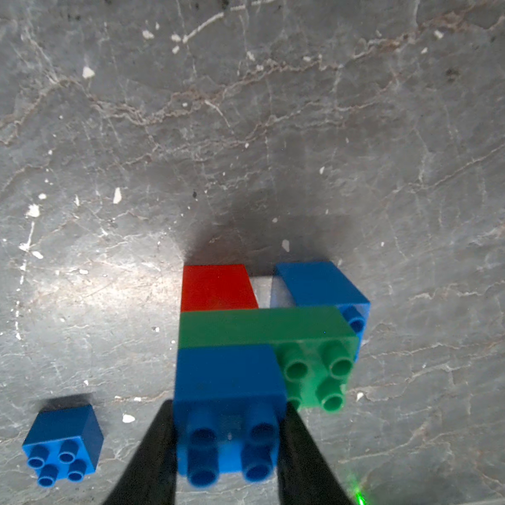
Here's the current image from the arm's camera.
If a function returns true when its first argument is farther from the camera, does `check(the green brick @ (311, 337), the blue brick @ (64, 437))` return true?
A: yes
B: no
Answer: B: no
Suppose one were moved onto the camera's line of sight to the other, both keeping their distances. Which of the blue brick @ (64, 437) or the green brick @ (311, 337) would do the blocking?
A: the blue brick
B: the green brick
Answer: B: the green brick
To move the view from the blue brick @ (64, 437) over to the green brick @ (311, 337), should the frame pan right or left?
A: right
B: left
Answer: A: right
Suppose a tracker confused the two and placed the green brick @ (311, 337) at the blue brick @ (64, 437)'s location. In the image, is its error toward the left or right?
A: left
B: right
Answer: A: left
